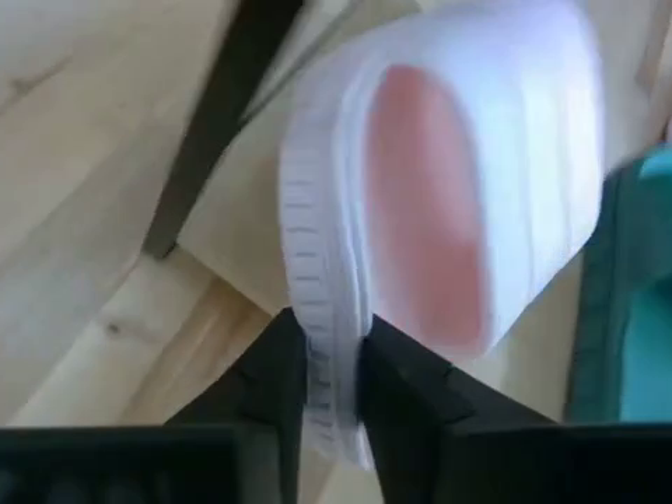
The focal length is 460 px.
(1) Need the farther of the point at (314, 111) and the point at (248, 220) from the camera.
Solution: the point at (248, 220)
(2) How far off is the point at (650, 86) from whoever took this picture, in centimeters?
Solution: 47.2 centimetres
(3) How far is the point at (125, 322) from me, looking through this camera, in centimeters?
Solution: 19.8 centimetres
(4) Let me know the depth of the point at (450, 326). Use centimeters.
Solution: 12.6 centimetres
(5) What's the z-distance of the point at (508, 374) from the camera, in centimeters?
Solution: 22.1 centimetres
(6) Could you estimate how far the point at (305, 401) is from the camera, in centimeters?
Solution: 9.1 centimetres
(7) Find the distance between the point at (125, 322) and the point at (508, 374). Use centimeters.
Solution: 17.8 centimetres
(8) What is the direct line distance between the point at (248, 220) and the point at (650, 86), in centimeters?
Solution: 47.4 centimetres
